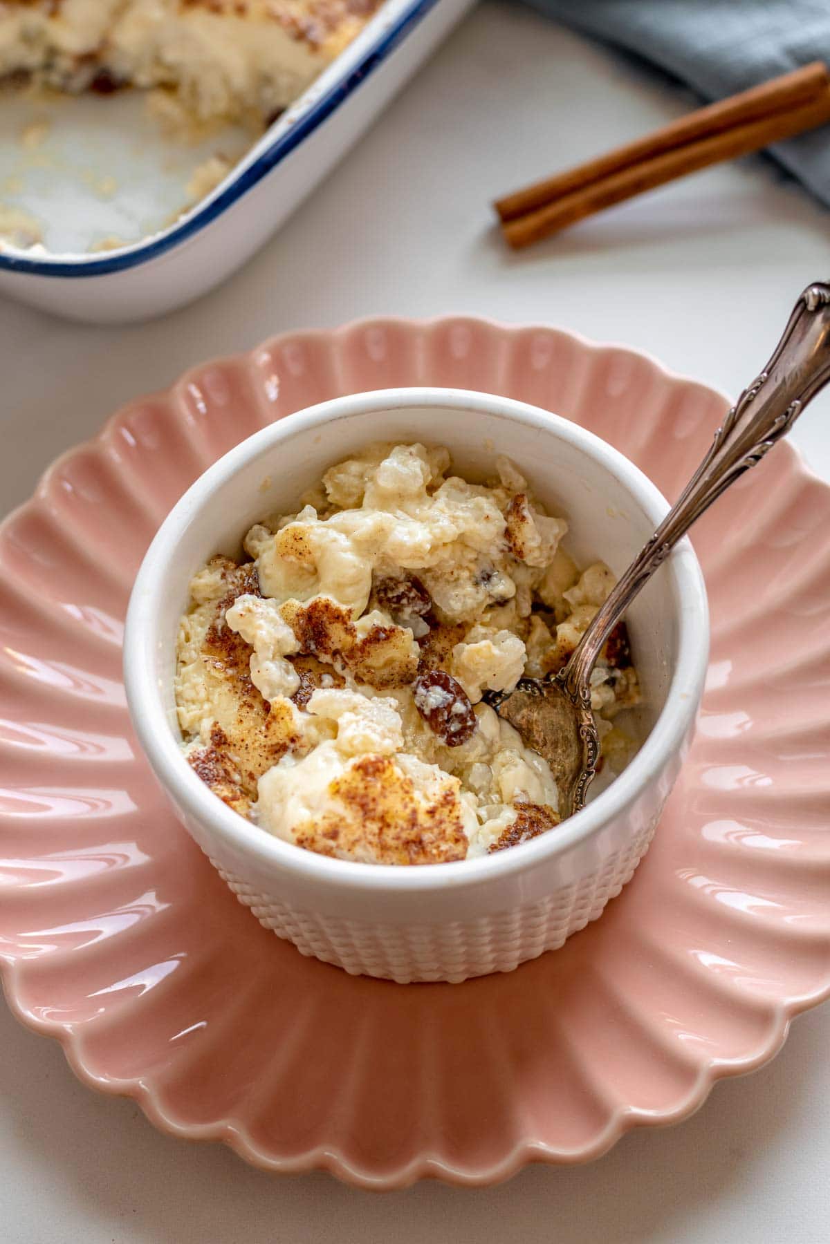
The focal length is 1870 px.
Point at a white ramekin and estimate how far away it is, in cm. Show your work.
Position in the image: (463, 891)
Edge pixels: (413, 388), (453, 981)
Apparent size = √((453 - 413)² + (981 - 388)²) = 594 px
Real size ≈ 9.6 cm
Distance from the camera = focal length · real size / apparent size = 1870 · 9.6 / 594 = 30.2 cm
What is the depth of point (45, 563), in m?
0.35
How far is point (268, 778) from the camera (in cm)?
30.2
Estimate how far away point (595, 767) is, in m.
0.32
